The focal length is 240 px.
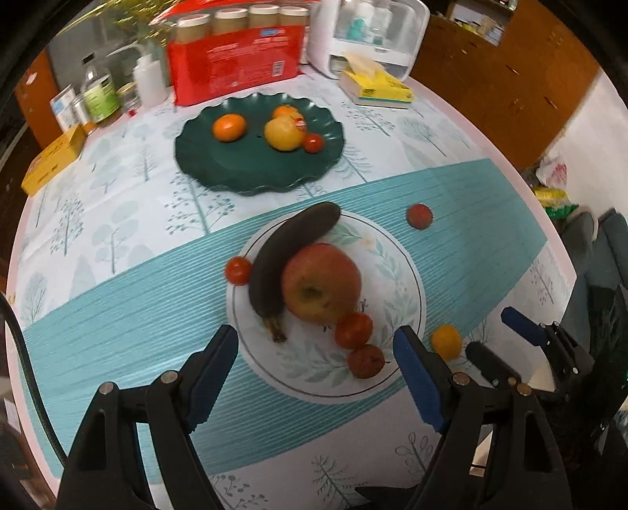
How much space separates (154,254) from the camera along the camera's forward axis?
0.750ft

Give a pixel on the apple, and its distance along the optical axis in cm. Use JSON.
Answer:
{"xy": [320, 288], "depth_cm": 17.7}

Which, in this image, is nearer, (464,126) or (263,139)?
(263,139)

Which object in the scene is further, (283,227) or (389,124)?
(389,124)

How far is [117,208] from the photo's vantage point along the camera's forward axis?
9.69 inches

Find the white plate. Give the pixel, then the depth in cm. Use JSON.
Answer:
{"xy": [400, 283], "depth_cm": 25.0}

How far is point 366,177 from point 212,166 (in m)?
0.209

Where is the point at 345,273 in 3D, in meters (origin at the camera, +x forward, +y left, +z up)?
(0.182, -0.025, -0.006)

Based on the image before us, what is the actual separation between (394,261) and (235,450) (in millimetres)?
256

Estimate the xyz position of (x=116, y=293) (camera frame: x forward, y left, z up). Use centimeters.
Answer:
(20.3, 21.9, -3.1)

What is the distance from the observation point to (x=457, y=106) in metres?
1.401

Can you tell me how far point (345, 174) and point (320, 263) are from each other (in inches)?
7.15

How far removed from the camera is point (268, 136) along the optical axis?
0.909 ft

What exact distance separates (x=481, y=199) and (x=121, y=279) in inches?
21.41

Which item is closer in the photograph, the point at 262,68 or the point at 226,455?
the point at 226,455

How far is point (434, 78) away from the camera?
4.727 ft

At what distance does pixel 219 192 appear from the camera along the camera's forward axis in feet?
0.891

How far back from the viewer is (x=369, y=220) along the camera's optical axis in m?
0.280

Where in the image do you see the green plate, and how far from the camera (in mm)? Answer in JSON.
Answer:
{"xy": [220, 172], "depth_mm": 275}

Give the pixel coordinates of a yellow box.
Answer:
(51,156)

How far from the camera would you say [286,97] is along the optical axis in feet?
1.137
